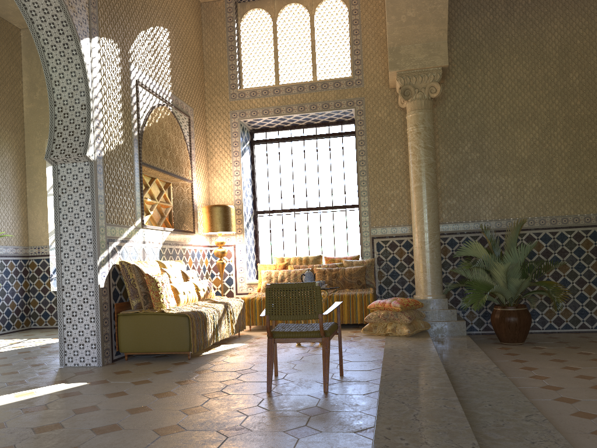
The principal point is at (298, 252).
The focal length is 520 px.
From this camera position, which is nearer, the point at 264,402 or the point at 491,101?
the point at 264,402

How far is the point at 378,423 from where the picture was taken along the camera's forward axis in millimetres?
4492

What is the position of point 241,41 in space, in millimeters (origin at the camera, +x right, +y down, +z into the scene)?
(-1437, -5294, 12914)

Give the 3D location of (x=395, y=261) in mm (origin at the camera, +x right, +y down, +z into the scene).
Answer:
(2235, 188, 11884)

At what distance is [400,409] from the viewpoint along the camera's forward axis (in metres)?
4.86

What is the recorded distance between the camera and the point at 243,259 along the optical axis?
12546 mm

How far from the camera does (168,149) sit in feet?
34.4

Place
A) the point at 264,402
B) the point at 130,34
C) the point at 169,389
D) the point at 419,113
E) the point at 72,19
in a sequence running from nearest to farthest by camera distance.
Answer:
the point at 264,402
the point at 169,389
the point at 72,19
the point at 130,34
the point at 419,113

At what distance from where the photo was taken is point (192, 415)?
16.3ft

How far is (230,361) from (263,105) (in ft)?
23.1

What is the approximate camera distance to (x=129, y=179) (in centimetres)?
890

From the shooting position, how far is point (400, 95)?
35.8ft

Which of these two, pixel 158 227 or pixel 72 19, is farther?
pixel 158 227

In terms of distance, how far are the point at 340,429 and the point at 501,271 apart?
6.37m

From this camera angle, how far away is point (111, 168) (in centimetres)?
833

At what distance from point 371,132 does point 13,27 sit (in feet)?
32.1

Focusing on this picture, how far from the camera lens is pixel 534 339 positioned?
10.6 meters

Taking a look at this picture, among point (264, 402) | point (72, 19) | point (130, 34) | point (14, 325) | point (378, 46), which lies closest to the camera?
point (264, 402)

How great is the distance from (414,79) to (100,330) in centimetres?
786

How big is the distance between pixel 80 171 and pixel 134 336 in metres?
2.67

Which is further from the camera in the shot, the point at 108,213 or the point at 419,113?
the point at 419,113

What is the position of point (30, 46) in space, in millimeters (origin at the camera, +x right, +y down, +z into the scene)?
(-7108, -5476, 13698)

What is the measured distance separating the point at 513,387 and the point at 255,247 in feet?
27.5
